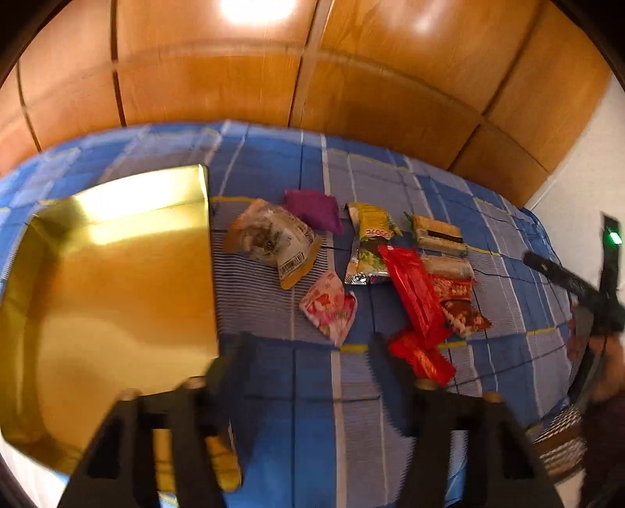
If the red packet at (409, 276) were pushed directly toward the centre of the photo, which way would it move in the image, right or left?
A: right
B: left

B

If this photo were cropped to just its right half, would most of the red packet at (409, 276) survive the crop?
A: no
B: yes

B

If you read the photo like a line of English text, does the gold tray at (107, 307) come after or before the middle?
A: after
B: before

B

